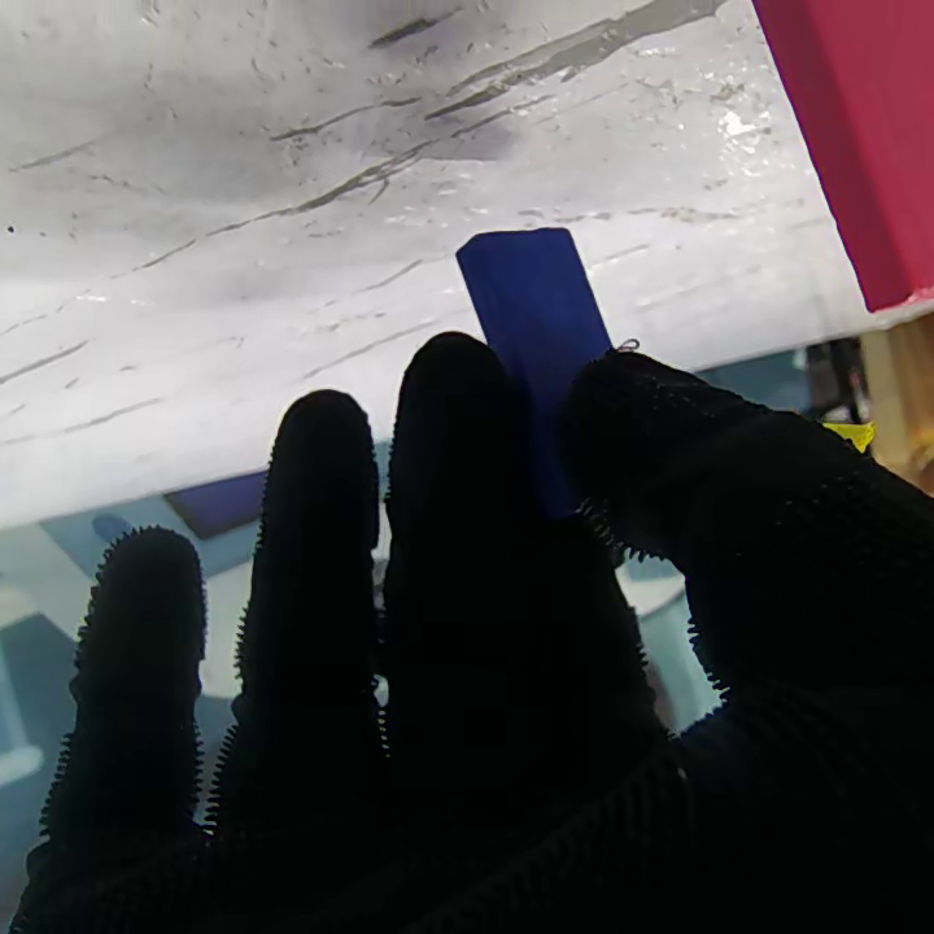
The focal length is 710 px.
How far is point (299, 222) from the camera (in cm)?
11.0
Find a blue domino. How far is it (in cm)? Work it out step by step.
Position in the image: (520, 263)
Endpoints: (513, 378), (611, 345)
Apparent size = sqrt((611 - 513)^2 + (378 - 345)^2) = 103 px
Physical size ≈ 1.6 cm
Depth = focal length * physical size / apparent size = 710 * 1.6 / 103 = 11.0 cm
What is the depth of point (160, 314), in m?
0.13
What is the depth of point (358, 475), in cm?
11.4
